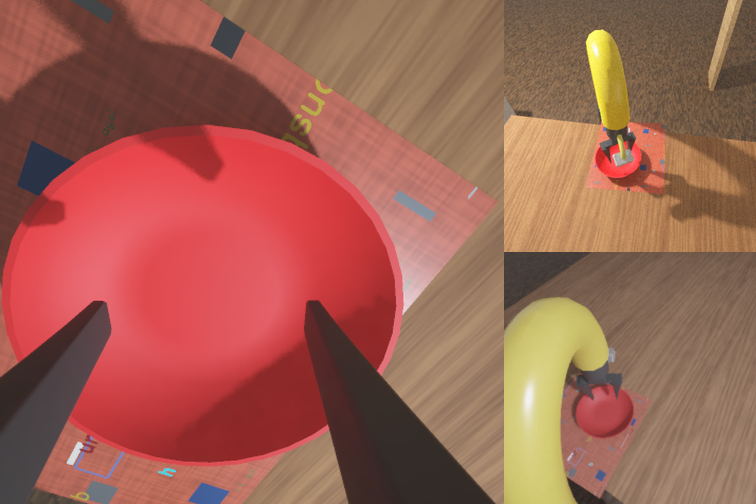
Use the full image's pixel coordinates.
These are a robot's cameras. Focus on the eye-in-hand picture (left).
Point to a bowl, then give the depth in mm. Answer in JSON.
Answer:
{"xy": [203, 288], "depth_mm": 159}

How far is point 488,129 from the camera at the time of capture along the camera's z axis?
0.475 feet

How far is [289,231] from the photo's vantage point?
148mm

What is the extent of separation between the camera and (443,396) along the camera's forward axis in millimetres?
204

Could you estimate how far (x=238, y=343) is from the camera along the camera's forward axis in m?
0.173

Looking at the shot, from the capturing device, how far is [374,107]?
13.8 centimetres

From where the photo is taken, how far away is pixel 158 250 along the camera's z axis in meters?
0.150

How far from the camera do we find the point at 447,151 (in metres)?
0.147

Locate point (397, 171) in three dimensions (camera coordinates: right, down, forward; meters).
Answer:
(0.064, -0.036, 0.148)

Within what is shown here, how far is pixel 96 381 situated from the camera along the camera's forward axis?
15.6 centimetres
